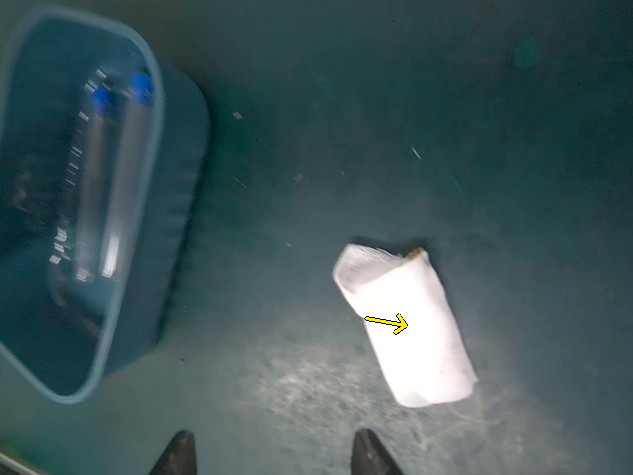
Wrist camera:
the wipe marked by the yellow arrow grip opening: 1.9 in
